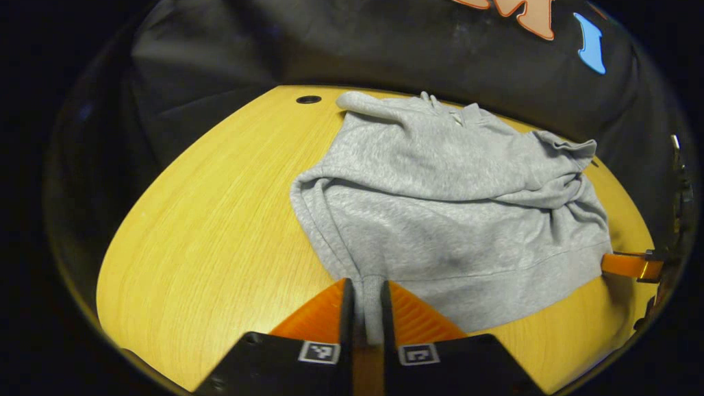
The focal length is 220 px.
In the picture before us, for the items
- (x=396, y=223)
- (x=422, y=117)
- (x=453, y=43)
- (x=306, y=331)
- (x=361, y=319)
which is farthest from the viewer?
(x=453, y=43)

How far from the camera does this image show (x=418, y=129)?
0.22 m

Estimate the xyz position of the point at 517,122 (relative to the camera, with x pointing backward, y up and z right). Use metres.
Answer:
(-0.439, 0.236, 0.446)

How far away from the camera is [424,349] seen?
0.06 meters

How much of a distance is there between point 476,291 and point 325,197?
0.504ft

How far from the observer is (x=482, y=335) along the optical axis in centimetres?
6.1

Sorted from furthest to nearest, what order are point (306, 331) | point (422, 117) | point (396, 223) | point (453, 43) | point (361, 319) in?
1. point (453, 43)
2. point (422, 117)
3. point (396, 223)
4. point (361, 319)
5. point (306, 331)

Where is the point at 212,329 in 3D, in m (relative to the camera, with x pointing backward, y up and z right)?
(-0.112, -0.112, -0.109)

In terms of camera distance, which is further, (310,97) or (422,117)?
(310,97)

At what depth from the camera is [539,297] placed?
0.11m

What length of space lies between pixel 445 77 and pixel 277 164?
0.46 metres

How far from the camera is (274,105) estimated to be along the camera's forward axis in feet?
1.29

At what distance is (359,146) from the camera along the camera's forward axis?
22.9cm

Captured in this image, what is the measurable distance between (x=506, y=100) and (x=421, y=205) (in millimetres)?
510

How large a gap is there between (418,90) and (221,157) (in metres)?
0.46

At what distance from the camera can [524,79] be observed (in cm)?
35.1

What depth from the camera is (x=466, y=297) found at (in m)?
0.13

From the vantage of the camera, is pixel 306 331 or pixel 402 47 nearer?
pixel 306 331

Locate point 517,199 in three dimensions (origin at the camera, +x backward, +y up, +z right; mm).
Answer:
(-185, -3, 175)

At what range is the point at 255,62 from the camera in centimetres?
41.5

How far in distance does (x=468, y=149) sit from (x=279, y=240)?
9.09 inches

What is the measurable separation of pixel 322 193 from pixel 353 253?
0.07 metres

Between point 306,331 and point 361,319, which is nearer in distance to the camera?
point 306,331
